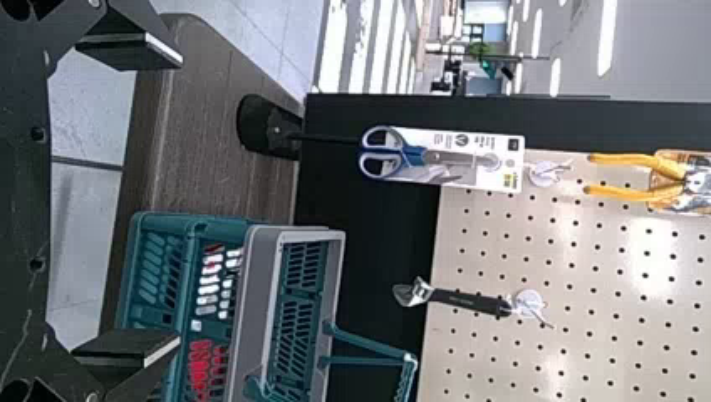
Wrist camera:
Q1. Now determine: point (309, 54) or point (352, 19), which is farther from the camera?
A1. Point (352, 19)

Q2. Now determine: point (396, 41) or point (222, 319), which is farther from the camera?
A2. Point (396, 41)

Q3. Now determine: point (66, 226) or point (128, 168), which is farther from the camera?
A3. Point (66, 226)

Q4. What is the Euclidean distance between point (222, 319) and point (66, 226)?
A4. About 38.7 inches

Q5. How far from the camera would you say point (138, 208) is?
A5. About 13.6 inches

Q6. Report the point-to-point distance between point (138, 208) and point (352, 19).
A6. About 114.8 inches

